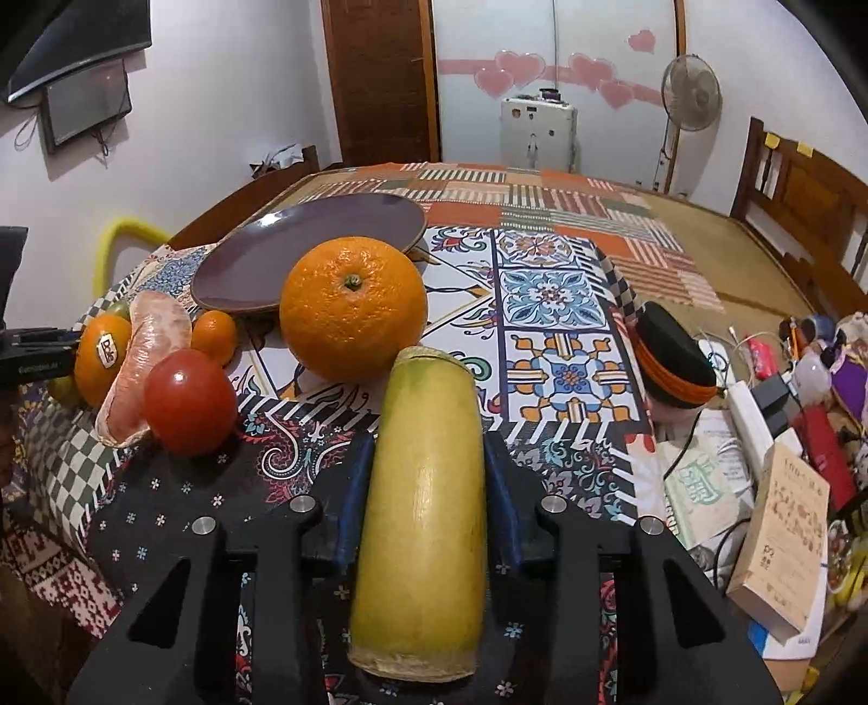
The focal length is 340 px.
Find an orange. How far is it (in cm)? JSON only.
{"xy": [353, 302], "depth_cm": 12.4}
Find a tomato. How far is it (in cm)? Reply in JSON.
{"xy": [191, 407], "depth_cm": 11.1}
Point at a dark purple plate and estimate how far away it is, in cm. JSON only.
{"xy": [242, 275], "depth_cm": 23.5}
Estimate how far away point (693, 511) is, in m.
0.228
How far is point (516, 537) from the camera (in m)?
0.068
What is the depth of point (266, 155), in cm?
166.4
